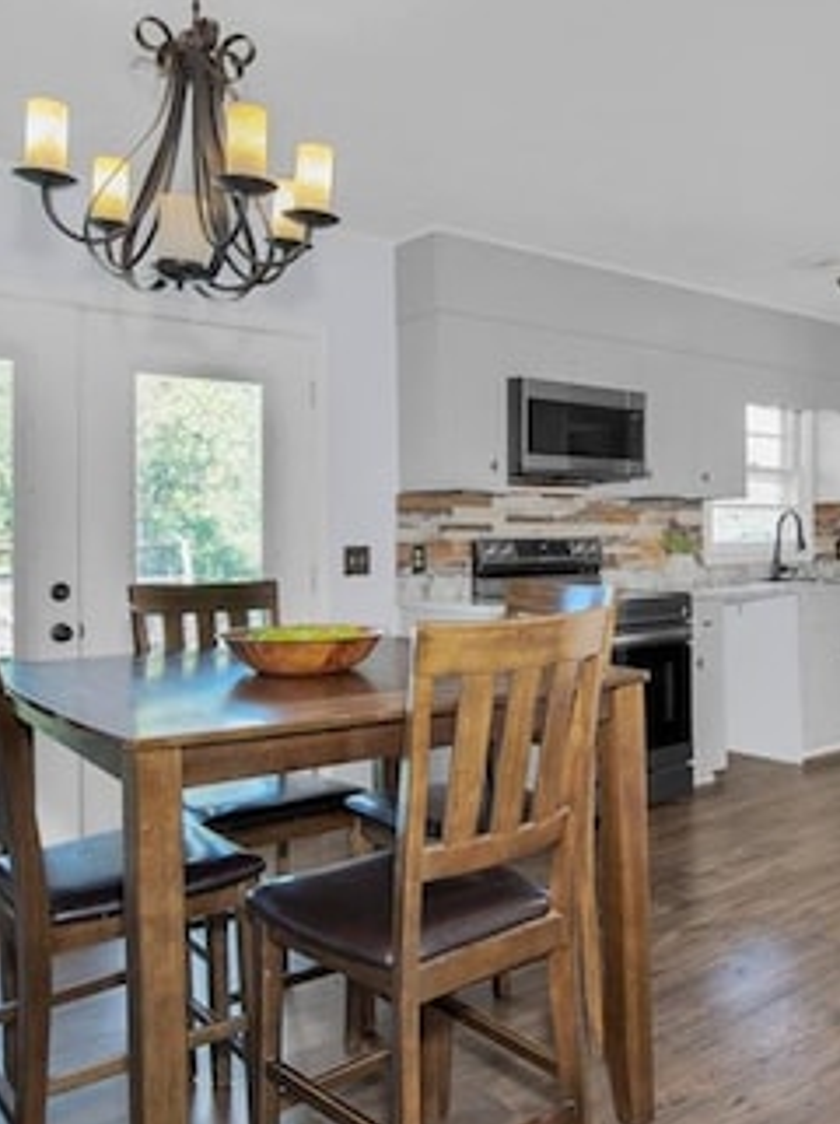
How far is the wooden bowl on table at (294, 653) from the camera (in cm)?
224.4
